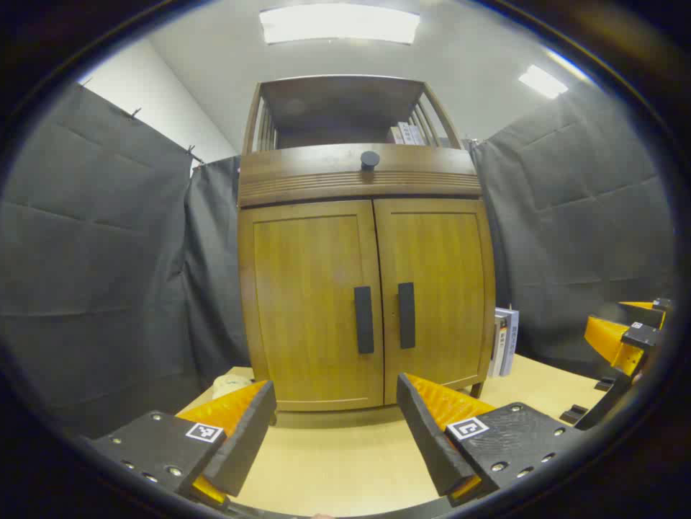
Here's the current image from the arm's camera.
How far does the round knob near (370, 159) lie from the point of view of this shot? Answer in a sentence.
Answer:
That's 0.41 m.
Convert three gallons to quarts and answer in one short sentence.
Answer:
Three gallons is 12 quarts.
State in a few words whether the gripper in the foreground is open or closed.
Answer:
The gripper is open.
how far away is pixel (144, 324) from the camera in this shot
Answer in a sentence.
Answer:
That's 0.75 m.
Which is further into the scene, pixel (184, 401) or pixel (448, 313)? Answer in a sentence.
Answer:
Pixel (184, 401) is deeper.
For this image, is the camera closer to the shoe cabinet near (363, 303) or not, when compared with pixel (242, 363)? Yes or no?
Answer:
Yes.
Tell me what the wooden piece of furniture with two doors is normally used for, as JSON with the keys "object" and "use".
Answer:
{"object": "cabinet", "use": "storing things"}
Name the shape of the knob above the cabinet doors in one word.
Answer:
Round
